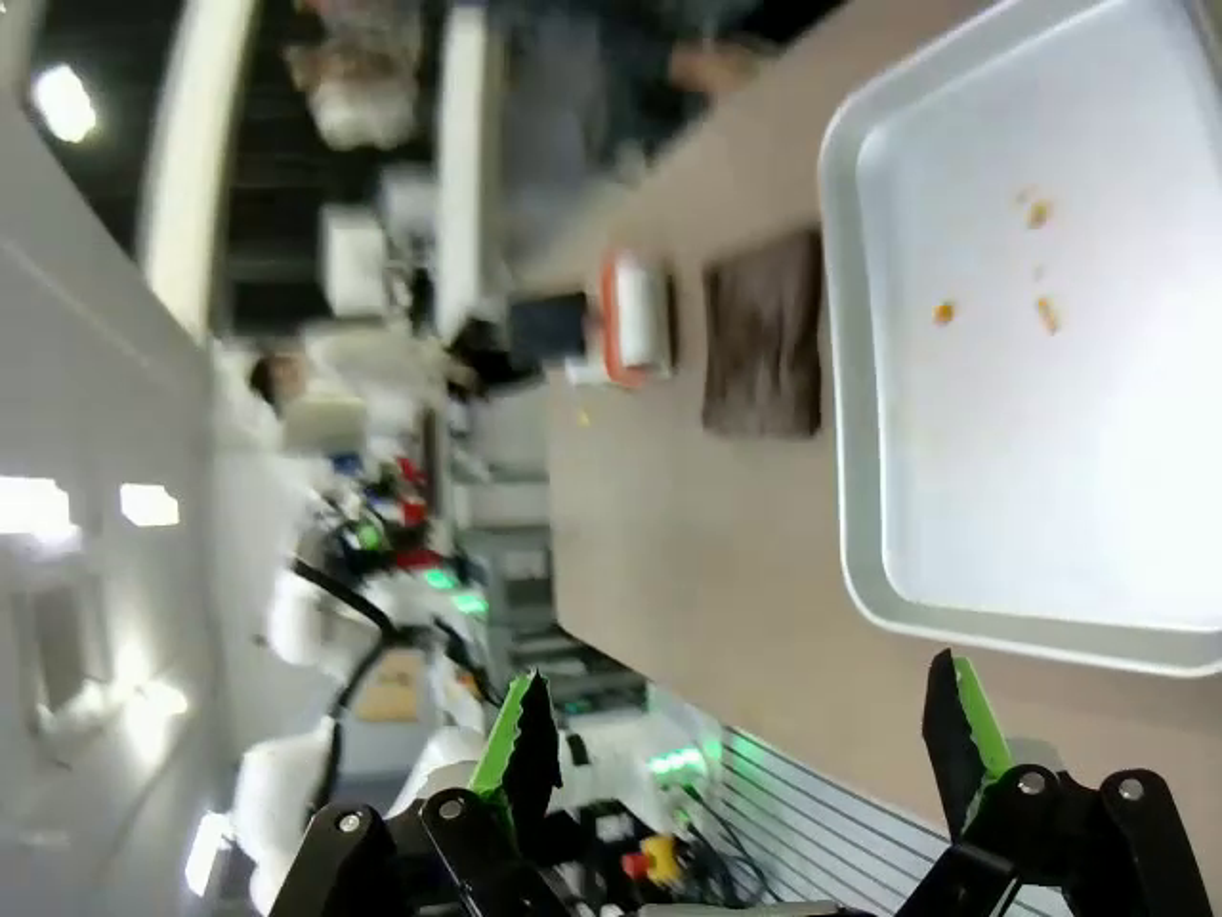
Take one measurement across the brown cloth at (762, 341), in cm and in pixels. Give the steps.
True size ~ 16.0 cm
Opposite edges: (761, 436), (764, 245)
Apparent size = sqrt((764 - 761)**2 + (436 - 245)**2) = 191 px
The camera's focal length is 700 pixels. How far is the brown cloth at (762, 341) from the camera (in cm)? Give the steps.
Depth = focal length * true size / apparent size = 700 * 16.0 / 191 = 58.6 cm
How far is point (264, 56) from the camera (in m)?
5.028
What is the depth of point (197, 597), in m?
4.815
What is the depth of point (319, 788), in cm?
81.7
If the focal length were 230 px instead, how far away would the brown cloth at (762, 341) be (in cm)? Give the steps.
Depth = focal length * true size / apparent size = 230 * 16.0 / 191 = 19.3 cm
